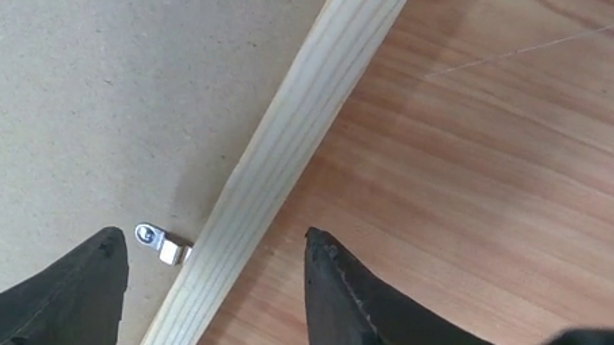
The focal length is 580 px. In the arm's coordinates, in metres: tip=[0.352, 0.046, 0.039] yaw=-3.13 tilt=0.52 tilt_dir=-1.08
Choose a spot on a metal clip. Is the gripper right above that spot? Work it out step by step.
Metal clip: pixel (171, 248)
Spot straight below the gripper: (220, 223)
Gap right in the image ≈ -0.019 m
Gap up in the image ≈ -0.016 m
Image right, in the arm's axes = (cos(yaw), sin(yaw)) = (cos(-3.13), sin(-3.13)) = (-1.000, -0.012)
Image up, in the arm's axes = (-sin(yaw), cos(yaw)) = (0.012, -1.000)
Move = gap right * image right + gap up * image up = -0.019 * (-1.000, -0.012) + (-0.016) * (0.012, -1.000) = (0.019, 0.016) m
Target = tip + move = (0.352, 0.046) + (0.019, 0.016) = (0.371, 0.062) m
Length of the move = sqrt(0.019^2 + 0.016^2) = 0.025 m
Lined up (within 0.02 m)? 0.025 >= 0.02, so no
